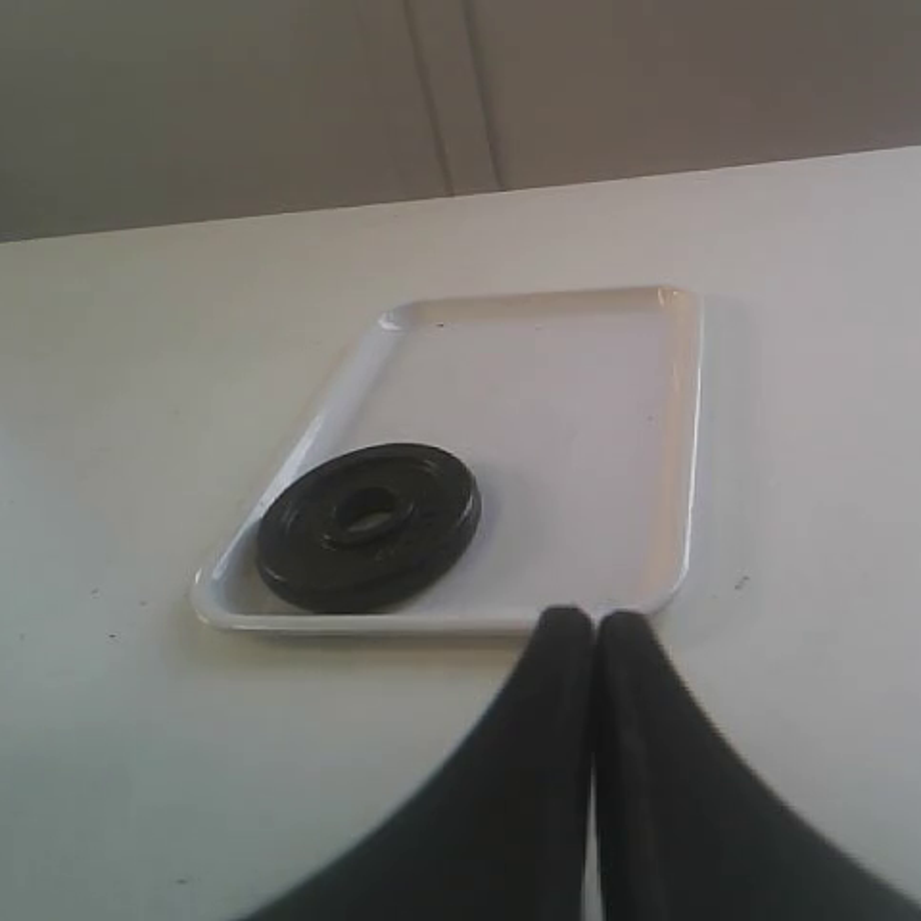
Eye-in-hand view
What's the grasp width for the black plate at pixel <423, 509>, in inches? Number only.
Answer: 3.7
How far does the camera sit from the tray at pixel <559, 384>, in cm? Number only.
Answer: 48.3
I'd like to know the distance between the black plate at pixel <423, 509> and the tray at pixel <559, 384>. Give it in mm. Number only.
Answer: 115
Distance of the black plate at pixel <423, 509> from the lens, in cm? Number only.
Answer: 39.9
